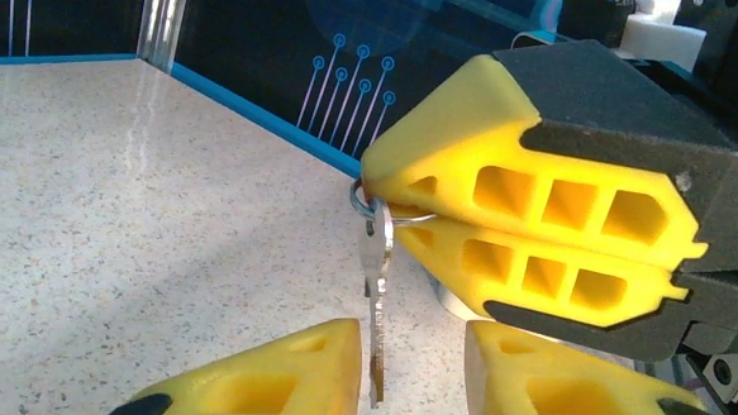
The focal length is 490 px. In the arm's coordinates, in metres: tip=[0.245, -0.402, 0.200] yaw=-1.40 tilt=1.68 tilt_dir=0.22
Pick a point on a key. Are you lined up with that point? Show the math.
Key: pixel (375, 294)
Where the gripper would land if lowered straight down: (397, 375)
Offset right in the image ≈ -0.009 m
Offset up in the image ≈ 0.007 m
Image right, in the arm's axes = (cos(yaw), sin(yaw)) = (cos(-1.40), sin(-1.40)) = (0.170, -0.985)
Image up, in the arm's axes = (-sin(yaw), cos(yaw)) = (0.985, 0.170)
Move = offset right × image right + offset up × image up = -0.009 × (0.170, -0.985) + 0.007 × (0.985, 0.170) = (0.005, 0.010) m
New position = tip + move = (0.245, -0.402) + (0.005, 0.010) = (0.250, -0.392) m
Distance to move = √(0.005² + 0.010²) = 0.011 m
Lined up (within 0.02 m)? 0.011 < 0.02, so yes
